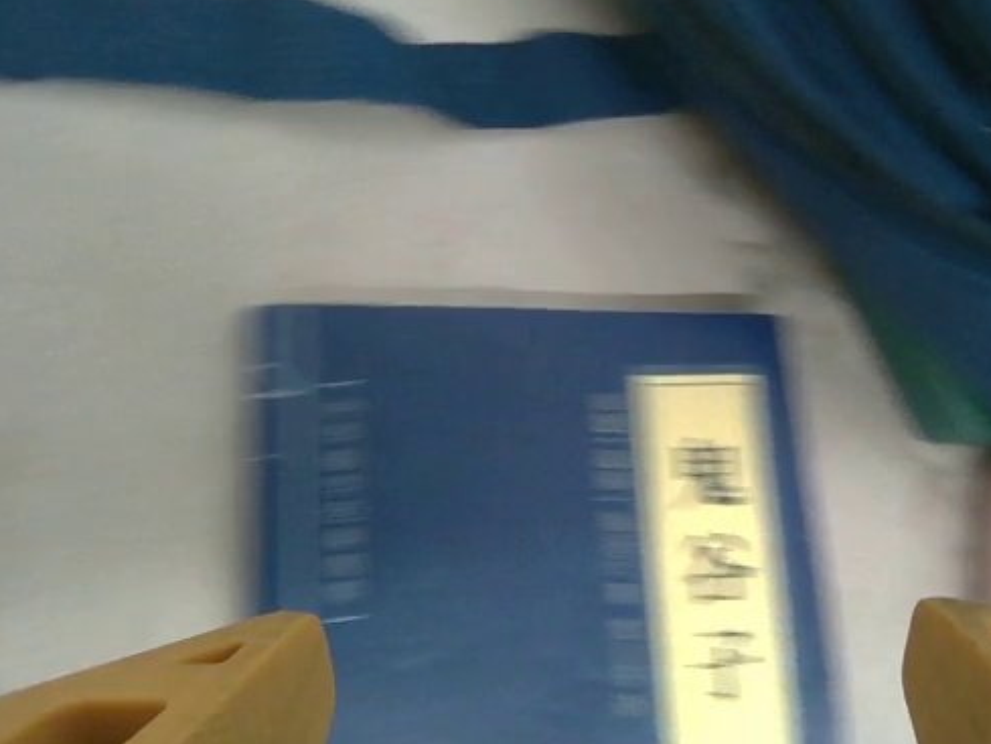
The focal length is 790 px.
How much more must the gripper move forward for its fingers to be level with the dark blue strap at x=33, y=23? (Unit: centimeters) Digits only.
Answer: 10.2
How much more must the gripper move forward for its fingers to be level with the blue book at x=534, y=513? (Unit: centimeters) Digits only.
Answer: 7.2
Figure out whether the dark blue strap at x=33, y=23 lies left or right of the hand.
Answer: left
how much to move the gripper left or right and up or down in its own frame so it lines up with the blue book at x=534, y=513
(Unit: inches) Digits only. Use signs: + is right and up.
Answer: -0.7, -1.5
